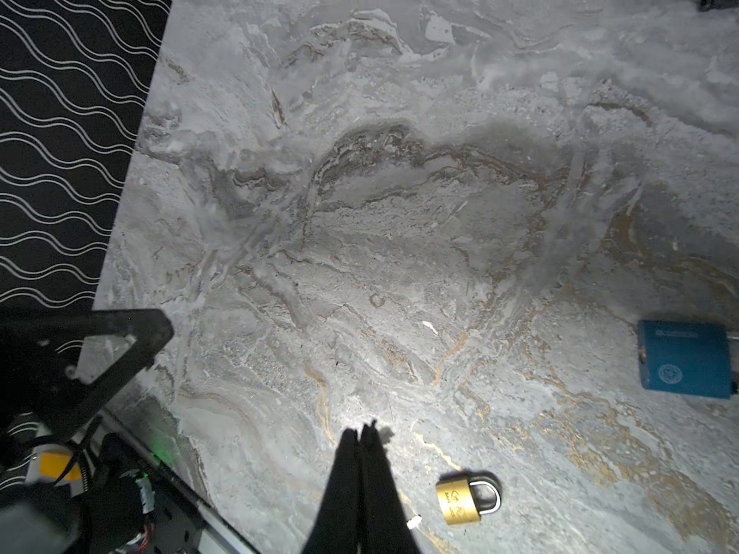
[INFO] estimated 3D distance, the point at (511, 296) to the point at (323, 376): 17.4 centimetres
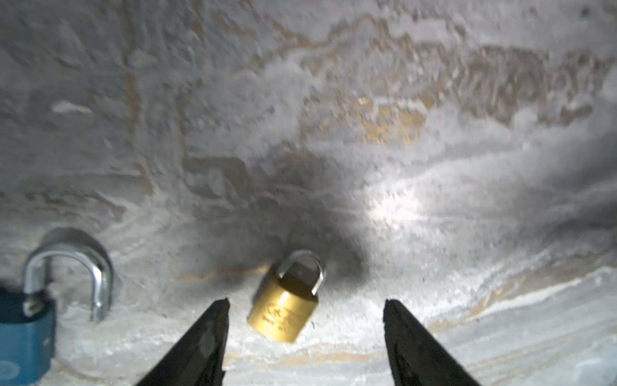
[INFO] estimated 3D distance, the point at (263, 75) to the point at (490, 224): 11.6 centimetres
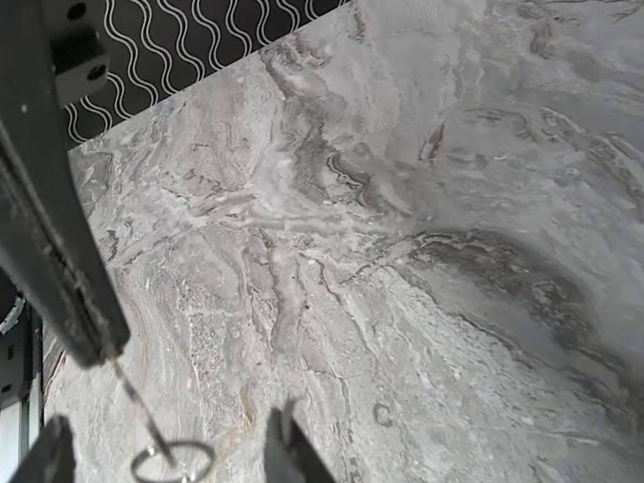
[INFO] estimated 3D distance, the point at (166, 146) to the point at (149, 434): 32.6 centimetres
